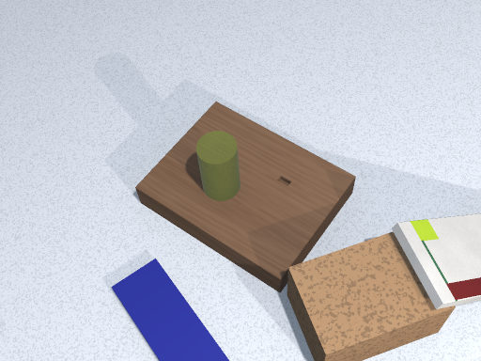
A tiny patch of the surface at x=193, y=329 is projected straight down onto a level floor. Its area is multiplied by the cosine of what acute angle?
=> approximately 0 degrees
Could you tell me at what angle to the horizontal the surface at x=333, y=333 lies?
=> approximately 0 degrees
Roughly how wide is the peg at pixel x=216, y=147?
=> approximately 2.5 centimetres
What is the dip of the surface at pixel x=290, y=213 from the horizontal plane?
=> approximately 0 degrees
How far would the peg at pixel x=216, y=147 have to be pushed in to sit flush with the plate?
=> approximately 4.3 centimetres
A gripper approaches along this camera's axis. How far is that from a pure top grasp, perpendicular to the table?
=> approximately 33 degrees
